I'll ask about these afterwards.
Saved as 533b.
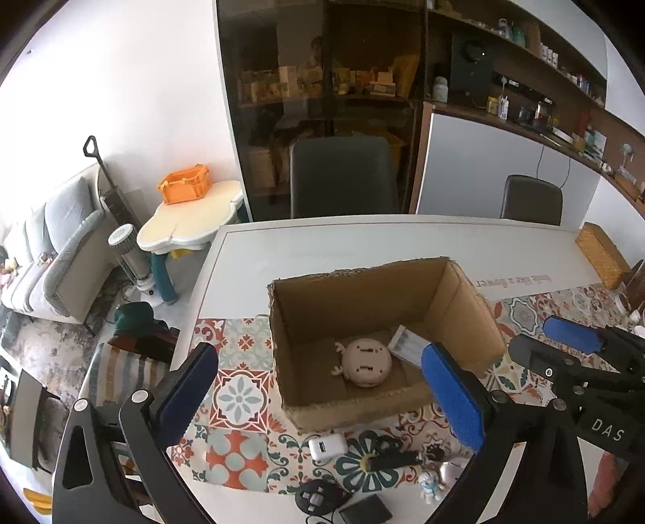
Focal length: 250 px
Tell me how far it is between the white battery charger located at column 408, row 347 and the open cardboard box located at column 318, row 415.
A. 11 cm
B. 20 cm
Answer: B
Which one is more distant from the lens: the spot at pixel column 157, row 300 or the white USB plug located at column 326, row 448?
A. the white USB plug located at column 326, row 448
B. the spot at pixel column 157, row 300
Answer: B
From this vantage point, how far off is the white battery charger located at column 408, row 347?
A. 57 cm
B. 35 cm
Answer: B
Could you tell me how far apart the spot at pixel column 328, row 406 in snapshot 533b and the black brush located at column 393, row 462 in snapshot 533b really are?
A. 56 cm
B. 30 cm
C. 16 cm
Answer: C
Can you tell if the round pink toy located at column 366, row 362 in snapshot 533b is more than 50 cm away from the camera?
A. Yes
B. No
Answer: B
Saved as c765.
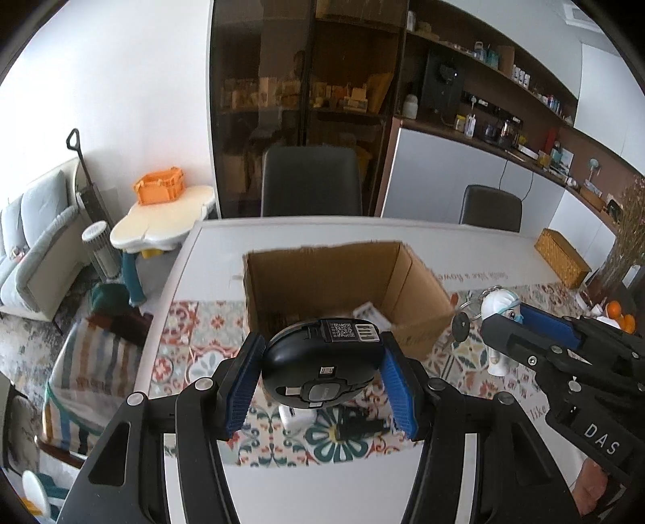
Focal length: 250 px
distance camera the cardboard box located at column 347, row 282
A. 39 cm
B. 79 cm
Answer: A
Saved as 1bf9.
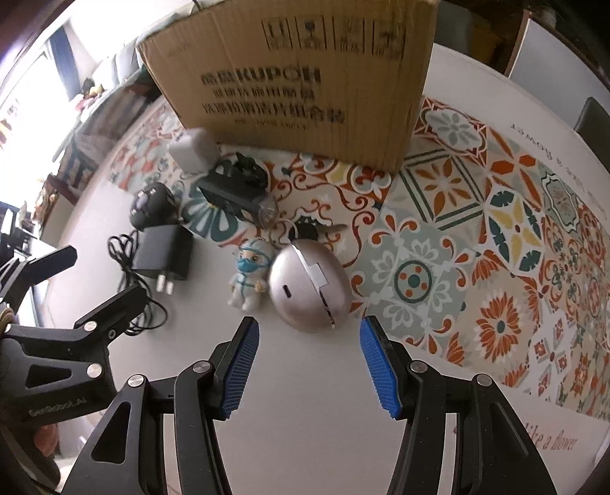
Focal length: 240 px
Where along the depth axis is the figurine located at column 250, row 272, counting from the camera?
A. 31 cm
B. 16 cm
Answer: B
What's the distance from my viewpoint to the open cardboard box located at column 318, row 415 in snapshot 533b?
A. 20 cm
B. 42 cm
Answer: A
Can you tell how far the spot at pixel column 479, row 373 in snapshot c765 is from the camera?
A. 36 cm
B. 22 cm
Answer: A
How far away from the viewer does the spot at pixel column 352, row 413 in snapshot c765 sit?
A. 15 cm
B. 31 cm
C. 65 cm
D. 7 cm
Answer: B
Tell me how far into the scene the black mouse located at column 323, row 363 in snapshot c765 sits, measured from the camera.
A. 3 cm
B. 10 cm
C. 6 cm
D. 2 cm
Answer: B
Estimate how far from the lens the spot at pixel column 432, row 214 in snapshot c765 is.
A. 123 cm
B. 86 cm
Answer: A
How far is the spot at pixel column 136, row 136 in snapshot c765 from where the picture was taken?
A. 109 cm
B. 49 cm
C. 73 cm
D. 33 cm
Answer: A
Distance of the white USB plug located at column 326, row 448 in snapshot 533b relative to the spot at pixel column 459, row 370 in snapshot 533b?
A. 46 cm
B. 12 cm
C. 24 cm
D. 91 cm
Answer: C
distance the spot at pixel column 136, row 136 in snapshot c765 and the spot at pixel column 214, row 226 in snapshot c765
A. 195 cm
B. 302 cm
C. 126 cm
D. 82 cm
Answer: C
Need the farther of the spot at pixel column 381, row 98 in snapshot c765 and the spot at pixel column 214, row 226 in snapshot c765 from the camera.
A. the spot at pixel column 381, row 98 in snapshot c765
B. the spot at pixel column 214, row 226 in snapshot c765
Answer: A
